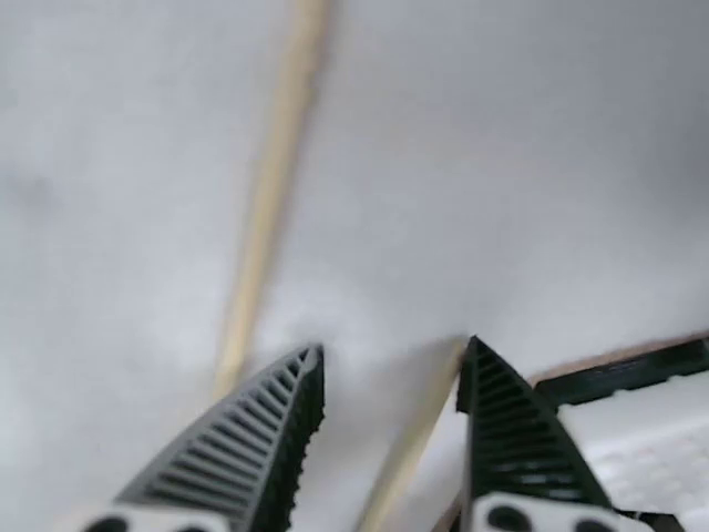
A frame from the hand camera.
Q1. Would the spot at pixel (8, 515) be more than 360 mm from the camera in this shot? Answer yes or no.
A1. No

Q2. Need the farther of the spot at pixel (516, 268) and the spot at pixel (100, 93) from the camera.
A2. The spot at pixel (516, 268)

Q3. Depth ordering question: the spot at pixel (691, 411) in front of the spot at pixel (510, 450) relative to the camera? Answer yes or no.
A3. No

